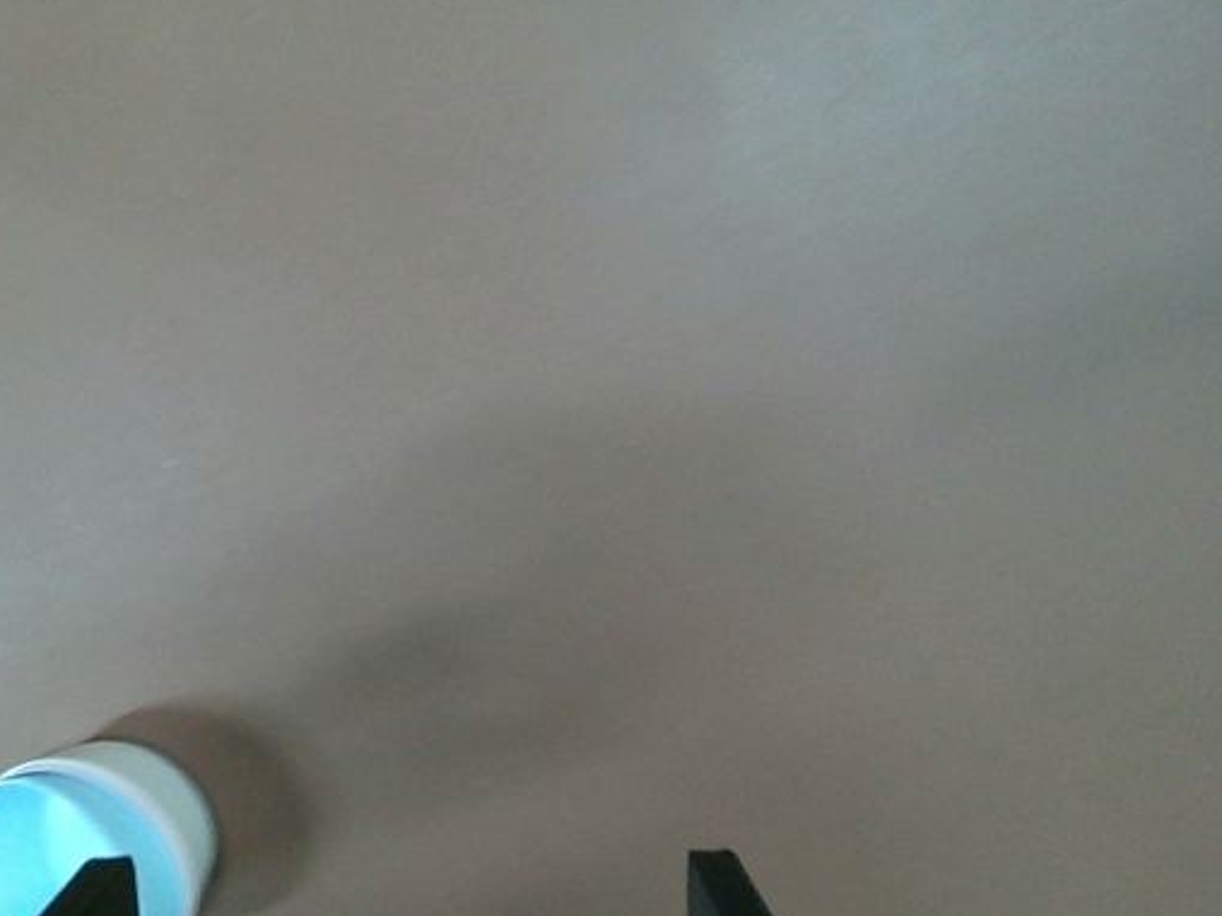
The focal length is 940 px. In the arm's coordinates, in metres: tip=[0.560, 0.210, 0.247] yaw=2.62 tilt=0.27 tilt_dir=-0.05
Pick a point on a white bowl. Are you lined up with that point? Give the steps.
White bowl: at (174, 818)
Spot straight below the gripper: (582, 534)
Error right in the image ~ -0.186 m
Error up in the image ~ -0.137 m
Image right, in the arm's axes = (cos(yaw), sin(yaw)) = (cos(2.62), sin(2.62)) = (-0.867, 0.498)
Image up, in the arm's axes = (-sin(yaw), cos(yaw)) = (-0.498, -0.867)
Move = error right * image right + error up * image up = -0.186 * (-0.867, 0.498) + (-0.137) * (-0.498, -0.867) = (0.229, 0.026) m
Target = tip + move = (0.560, 0.210) + (0.229, 0.026) = (0.789, 0.236) m
Distance to move = sqrt(0.229**2 + 0.026**2) = 0.230 m
Lined up (within 0.02 m)? 0.230 >= 0.02, so no
